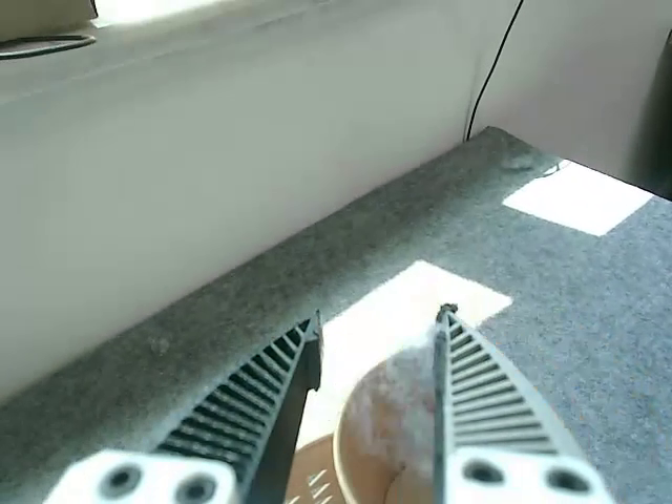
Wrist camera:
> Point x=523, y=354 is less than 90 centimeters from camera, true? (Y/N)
Y
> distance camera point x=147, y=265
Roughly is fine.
about 46 centimeters
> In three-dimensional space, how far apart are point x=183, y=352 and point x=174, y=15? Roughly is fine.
about 29 centimeters
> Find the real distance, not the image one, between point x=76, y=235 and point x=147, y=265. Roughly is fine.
about 7 centimeters
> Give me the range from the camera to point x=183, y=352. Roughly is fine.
about 45 centimeters
